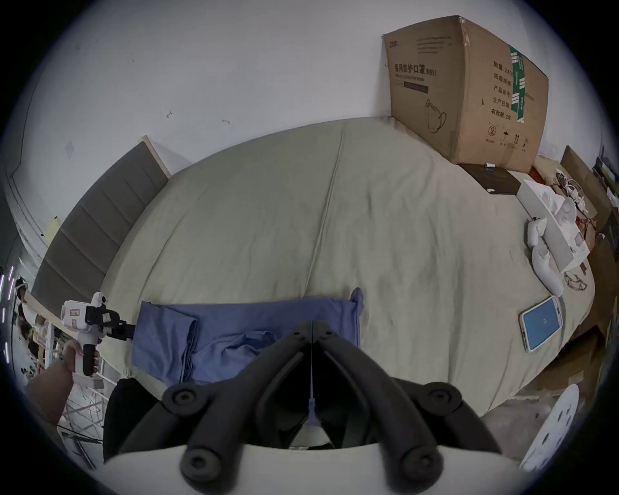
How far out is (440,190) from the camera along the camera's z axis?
35.5 centimetres

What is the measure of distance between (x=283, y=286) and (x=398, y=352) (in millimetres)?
200

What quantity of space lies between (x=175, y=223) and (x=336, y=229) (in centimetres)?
54.3

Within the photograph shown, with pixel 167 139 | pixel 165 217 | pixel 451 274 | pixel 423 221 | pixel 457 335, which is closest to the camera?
pixel 457 335

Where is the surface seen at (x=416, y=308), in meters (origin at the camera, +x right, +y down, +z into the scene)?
(0.153, 0.088, 0.225)

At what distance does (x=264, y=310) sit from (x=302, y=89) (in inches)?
39.70

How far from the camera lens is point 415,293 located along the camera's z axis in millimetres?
238

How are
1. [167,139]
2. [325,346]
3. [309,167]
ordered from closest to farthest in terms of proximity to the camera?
1. [325,346]
2. [309,167]
3. [167,139]

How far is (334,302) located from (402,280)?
111 millimetres

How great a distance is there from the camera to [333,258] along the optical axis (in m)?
0.305

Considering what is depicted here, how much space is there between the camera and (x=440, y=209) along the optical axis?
0.321m

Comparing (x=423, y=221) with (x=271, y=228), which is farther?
(x=271, y=228)

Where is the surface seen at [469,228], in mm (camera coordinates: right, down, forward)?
(326, -40, 278)

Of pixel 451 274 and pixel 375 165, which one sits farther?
pixel 375 165

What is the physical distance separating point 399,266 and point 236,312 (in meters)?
0.274

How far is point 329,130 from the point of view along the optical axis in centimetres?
71.9

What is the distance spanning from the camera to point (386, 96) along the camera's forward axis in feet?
2.327

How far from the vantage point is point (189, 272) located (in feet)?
1.185

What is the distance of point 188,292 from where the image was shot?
0.326 metres

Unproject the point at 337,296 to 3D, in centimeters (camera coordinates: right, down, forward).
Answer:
(4.2, 7.2, 26.3)

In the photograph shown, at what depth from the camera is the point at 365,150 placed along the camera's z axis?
53.1 cm

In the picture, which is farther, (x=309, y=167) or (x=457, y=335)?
(x=309, y=167)

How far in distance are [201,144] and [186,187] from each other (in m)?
0.406
